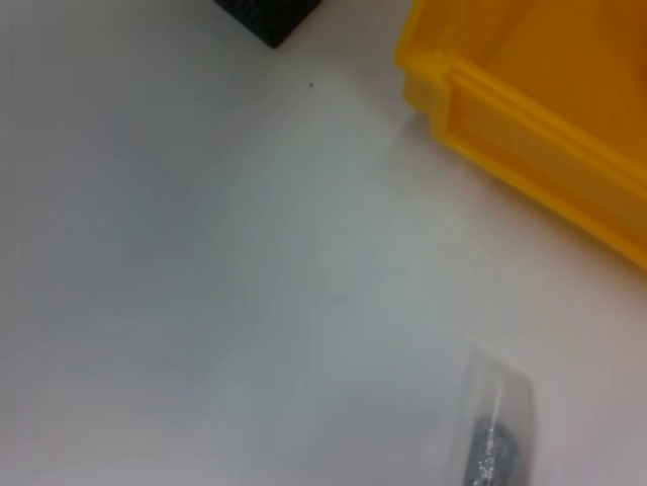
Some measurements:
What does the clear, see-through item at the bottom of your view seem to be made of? It seems to be made of transparent plastic, with something dark inside.
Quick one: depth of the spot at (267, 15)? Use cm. Relative to the camera, the spot at (267, 15) sits at a depth of 20.8 centimeters.
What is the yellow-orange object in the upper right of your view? It is an open bin or tray, only partly in view.
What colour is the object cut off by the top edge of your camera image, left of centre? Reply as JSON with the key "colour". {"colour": "black"}
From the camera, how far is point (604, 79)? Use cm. The depth of point (604, 79) is 21.4 centimeters.
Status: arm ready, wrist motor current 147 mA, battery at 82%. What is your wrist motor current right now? My wrist motor current is 147 mA.
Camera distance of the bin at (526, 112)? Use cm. Seen from the camera, the bin at (526, 112) lies at a depth of 15.2 centimeters.
